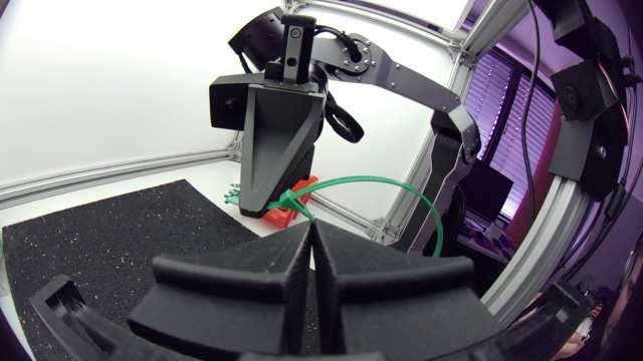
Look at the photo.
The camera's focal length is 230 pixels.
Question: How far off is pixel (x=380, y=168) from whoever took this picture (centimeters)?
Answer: 80.4

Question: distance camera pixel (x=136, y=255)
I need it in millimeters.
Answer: 304

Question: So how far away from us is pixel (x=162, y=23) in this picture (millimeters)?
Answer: 423

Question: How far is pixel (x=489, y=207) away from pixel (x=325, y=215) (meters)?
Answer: 1.552

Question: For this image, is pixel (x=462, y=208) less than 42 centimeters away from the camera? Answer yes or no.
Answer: No.

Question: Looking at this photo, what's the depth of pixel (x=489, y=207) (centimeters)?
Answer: 143.3

